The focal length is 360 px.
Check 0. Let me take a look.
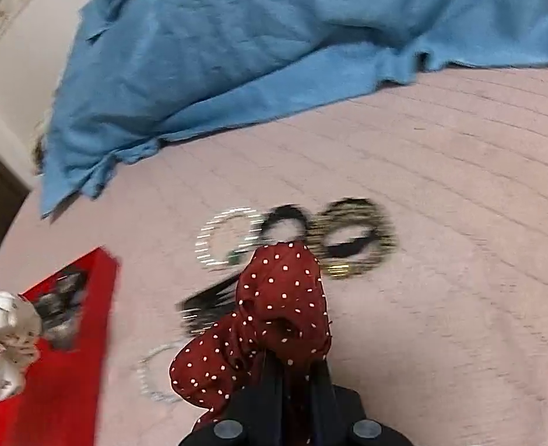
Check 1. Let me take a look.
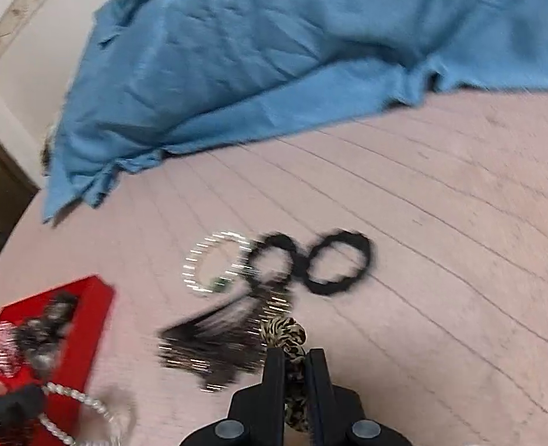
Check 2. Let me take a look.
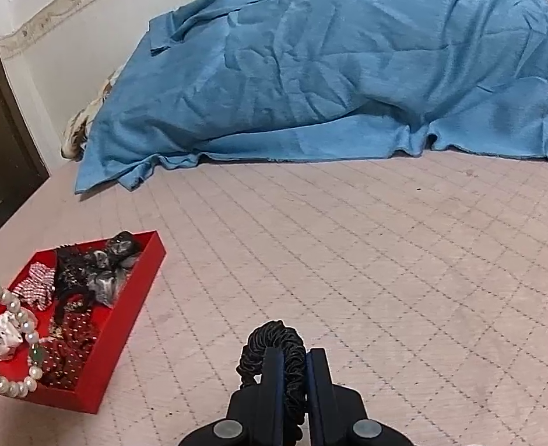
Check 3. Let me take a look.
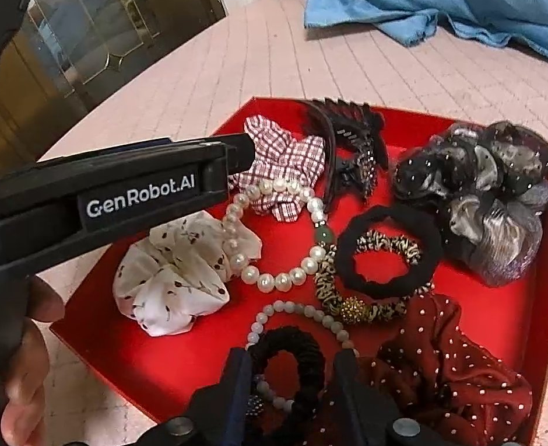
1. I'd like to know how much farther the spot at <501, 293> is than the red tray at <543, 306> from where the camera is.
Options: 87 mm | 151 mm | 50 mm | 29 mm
29 mm
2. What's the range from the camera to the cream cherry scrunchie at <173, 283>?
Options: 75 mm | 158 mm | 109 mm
158 mm
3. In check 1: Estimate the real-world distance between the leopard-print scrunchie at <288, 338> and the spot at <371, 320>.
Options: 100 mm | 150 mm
100 mm
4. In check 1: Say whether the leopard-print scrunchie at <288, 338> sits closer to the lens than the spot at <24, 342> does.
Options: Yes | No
Yes
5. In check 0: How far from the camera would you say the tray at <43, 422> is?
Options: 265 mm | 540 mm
265 mm
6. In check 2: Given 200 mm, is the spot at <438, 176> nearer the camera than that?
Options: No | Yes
No
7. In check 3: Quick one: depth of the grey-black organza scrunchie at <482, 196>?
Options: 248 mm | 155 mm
155 mm
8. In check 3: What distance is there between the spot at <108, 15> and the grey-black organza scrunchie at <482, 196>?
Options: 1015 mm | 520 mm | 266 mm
1015 mm
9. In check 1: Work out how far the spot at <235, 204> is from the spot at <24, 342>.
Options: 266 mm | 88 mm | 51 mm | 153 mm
266 mm
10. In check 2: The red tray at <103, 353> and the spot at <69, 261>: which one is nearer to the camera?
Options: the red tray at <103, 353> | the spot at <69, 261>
the red tray at <103, 353>
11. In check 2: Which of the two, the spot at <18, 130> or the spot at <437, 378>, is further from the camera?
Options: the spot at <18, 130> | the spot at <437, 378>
the spot at <18, 130>
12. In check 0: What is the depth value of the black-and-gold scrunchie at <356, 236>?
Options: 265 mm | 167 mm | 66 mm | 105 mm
265 mm
